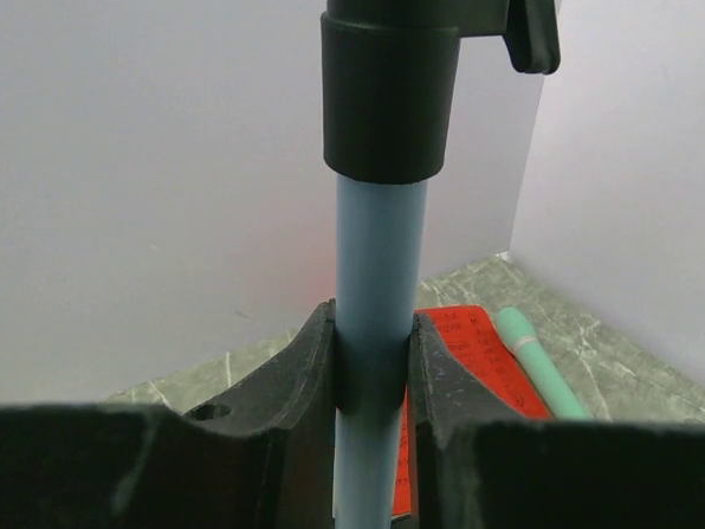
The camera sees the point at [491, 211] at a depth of 32.1 inches.
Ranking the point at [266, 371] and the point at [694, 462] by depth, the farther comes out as the point at [266, 371].
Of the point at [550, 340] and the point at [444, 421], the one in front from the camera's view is the point at [444, 421].
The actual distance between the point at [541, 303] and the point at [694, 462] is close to 30.5 inches.
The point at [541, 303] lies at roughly 29.8 inches from the camera.
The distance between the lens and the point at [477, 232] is 32.3 inches.
